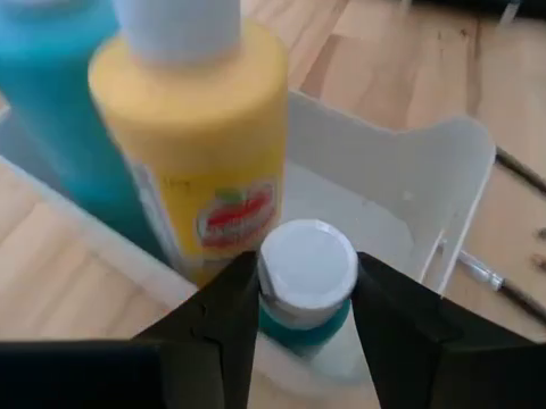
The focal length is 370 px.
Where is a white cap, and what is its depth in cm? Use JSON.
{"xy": [176, 30], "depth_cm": 7.3}
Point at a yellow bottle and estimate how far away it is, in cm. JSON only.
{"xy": [190, 69], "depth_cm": 8.1}
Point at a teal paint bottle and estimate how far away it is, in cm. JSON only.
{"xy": [33, 39], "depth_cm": 9.4}
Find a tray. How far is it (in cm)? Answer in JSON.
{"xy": [389, 183], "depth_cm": 21.8}
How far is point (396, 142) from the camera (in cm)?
19.6
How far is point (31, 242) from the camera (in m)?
0.217
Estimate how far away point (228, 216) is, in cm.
10.9
